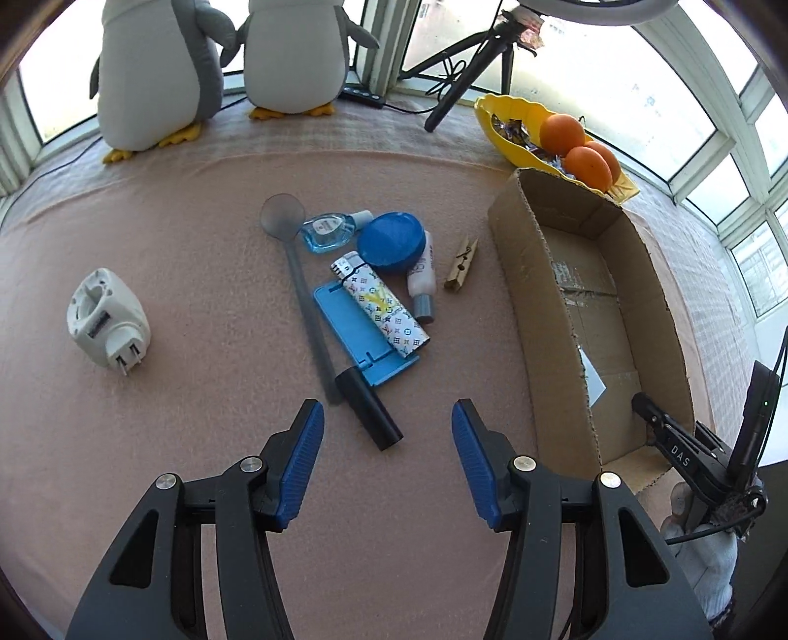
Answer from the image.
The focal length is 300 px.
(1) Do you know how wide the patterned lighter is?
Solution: around 2.1 centimetres
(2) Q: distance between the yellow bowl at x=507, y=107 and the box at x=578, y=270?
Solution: around 27.2 centimetres
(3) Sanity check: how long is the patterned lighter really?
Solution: around 7.9 centimetres
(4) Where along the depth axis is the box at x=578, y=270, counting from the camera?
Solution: around 25.8 centimetres
